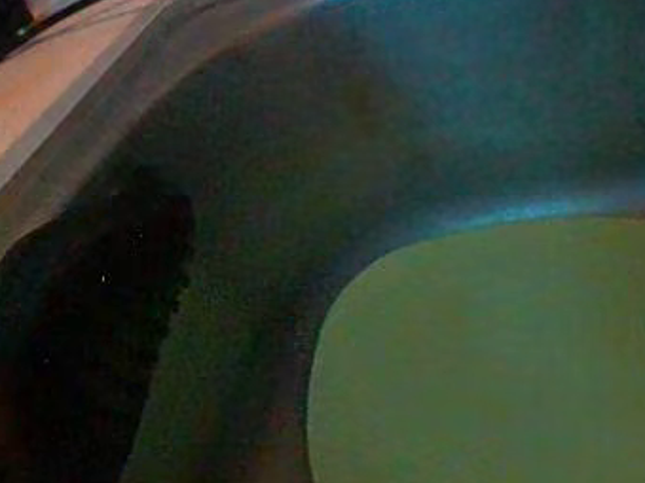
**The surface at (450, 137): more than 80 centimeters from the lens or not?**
nope

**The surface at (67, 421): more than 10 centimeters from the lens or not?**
nope

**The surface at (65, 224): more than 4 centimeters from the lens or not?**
yep

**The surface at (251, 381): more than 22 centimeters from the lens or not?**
yep

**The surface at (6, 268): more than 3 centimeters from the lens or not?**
yep

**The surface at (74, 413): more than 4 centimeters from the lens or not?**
yep

